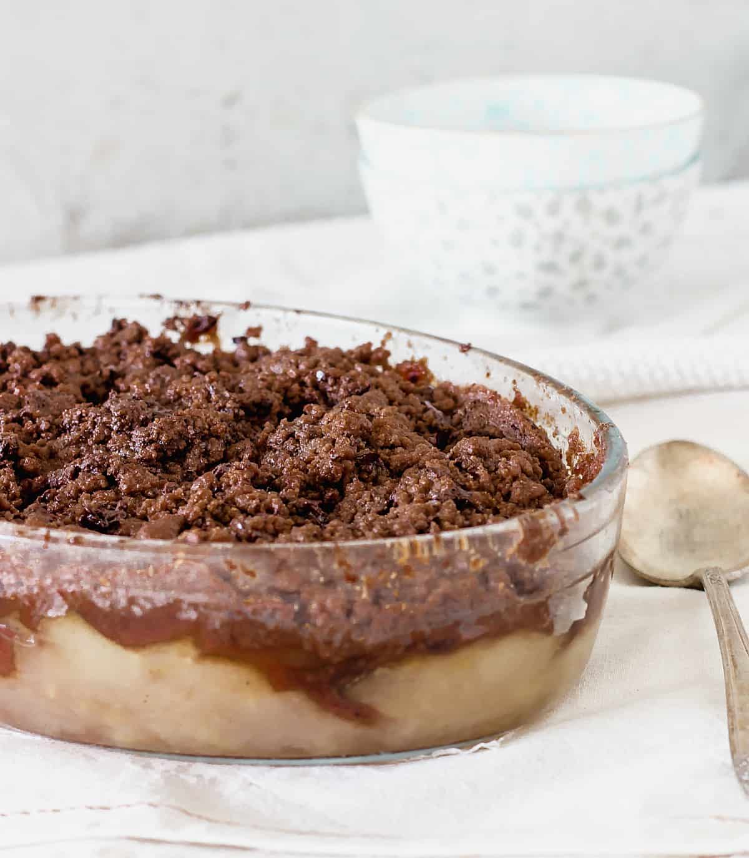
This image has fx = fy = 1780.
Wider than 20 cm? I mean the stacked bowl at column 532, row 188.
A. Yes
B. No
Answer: B
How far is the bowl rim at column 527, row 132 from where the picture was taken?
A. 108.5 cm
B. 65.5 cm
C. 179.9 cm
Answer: B
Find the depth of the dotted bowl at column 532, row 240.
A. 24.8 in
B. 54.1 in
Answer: A
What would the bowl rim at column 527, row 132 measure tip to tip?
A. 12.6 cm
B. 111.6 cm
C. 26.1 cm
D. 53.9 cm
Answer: A
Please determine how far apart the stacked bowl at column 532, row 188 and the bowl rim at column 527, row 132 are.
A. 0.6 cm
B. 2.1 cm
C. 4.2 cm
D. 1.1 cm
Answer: C
